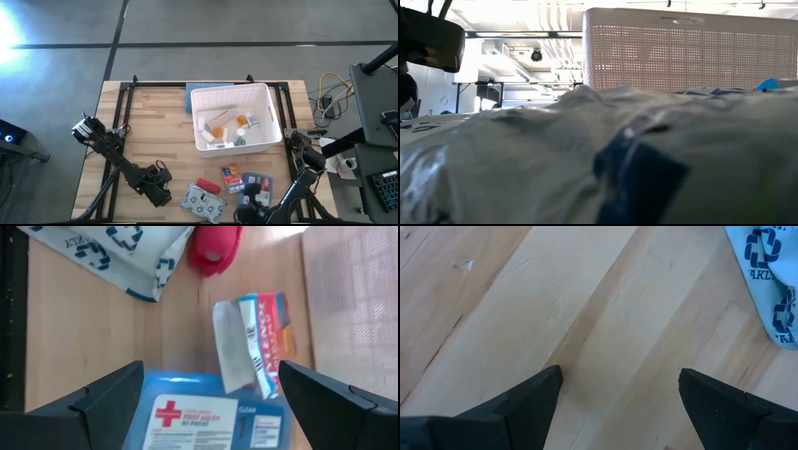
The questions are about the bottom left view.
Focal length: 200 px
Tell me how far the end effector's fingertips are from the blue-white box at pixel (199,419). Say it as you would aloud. Fifty-eight millimetres
